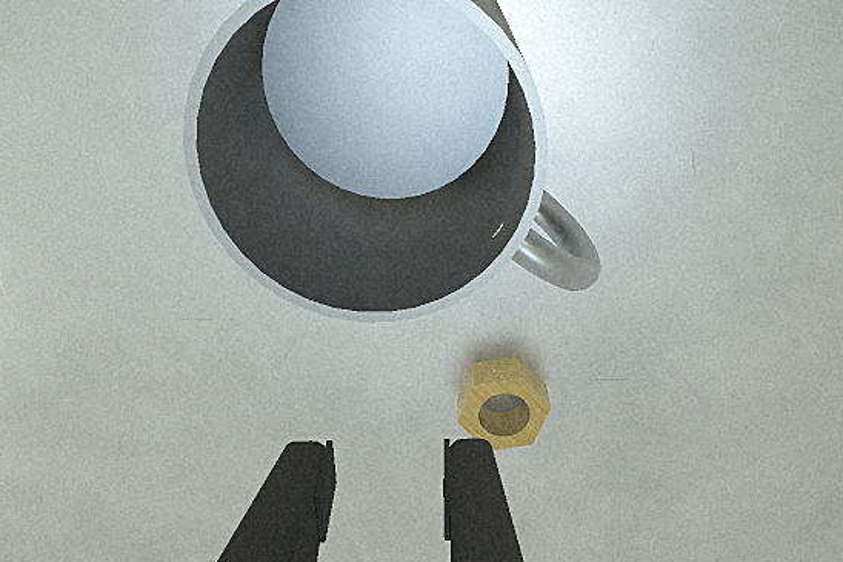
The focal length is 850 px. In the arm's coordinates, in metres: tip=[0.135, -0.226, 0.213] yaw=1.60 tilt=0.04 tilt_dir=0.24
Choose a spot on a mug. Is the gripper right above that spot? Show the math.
Mug: at (376, 156)
Spot straight below the gripper: (413, 144)
Error right in the picture ≈ -0.013 m
Error up in the picture ≈ -0.004 m
Picture right, in the arm's axes = (cos(yaw), sin(yaw)) = (cos(1.60), sin(1.60)) = (-0.029, 1.000)
Picture up, in the arm's axes = (-sin(yaw), cos(yaw)) = (-1.000, -0.029)
Move = error right * picture right + error up * picture up = -0.013 * (-0.029, 1.000) + (-0.004) * (-1.000, -0.029) = (0.004, -0.013) m
New position = tip + move = (0.135, -0.226) + (0.004, -0.013) = (0.139, -0.239) m
Distance to move = sqrt(0.004^2 + (-0.013)^2) = 0.014 m
Lined up (within 0.02 m)? 0.014 < 0.02, so yes
